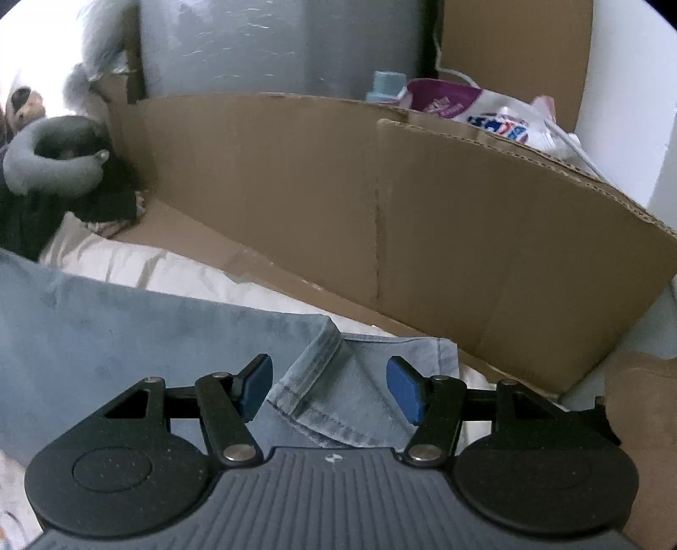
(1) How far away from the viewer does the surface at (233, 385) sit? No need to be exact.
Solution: 9 cm
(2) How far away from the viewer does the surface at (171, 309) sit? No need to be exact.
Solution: 37 cm
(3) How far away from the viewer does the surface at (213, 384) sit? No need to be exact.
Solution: 9 cm
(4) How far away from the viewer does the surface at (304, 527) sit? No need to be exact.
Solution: 4 cm
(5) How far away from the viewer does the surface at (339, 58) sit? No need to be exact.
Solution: 37 cm
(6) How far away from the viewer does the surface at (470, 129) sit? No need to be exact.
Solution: 19 cm
